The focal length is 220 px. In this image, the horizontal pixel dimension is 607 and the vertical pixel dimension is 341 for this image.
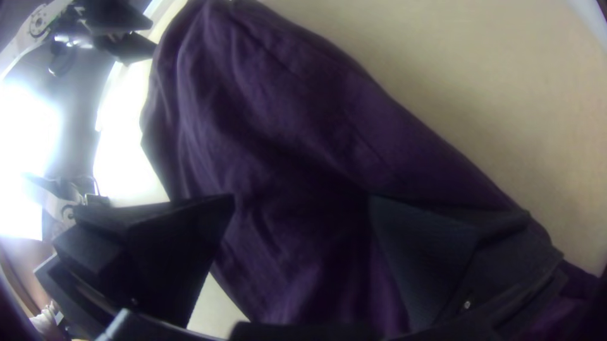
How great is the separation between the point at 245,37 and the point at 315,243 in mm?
119

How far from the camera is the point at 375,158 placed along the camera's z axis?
8.5cm

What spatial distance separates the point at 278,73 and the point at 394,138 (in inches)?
2.46

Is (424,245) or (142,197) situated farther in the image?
(142,197)

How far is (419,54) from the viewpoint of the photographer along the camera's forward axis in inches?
3.67

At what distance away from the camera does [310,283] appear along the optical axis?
0.294ft

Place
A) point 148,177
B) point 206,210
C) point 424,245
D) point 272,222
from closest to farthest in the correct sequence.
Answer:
point 424,245, point 206,210, point 272,222, point 148,177

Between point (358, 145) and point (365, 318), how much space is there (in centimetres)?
8.5

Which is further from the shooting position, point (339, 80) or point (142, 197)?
point (142, 197)

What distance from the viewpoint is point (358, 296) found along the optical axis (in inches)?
3.19

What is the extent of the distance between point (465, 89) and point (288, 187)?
0.099m

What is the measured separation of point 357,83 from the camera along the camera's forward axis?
0.294ft

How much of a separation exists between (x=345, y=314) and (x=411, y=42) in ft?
0.470

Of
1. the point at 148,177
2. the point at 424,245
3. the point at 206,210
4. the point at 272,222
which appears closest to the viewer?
the point at 424,245

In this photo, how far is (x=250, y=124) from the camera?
0.354ft

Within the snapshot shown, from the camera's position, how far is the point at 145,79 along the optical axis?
0.682ft

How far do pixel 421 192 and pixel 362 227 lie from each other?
0.030 metres

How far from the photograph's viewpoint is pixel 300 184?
96 millimetres

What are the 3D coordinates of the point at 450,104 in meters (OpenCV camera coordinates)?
(0.069, -0.019, 0.085)

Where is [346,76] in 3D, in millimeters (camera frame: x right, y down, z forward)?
(19, -30, 92)

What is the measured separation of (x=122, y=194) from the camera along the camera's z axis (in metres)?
0.196

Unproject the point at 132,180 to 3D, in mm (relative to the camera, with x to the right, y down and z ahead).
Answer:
(-193, 40, 186)
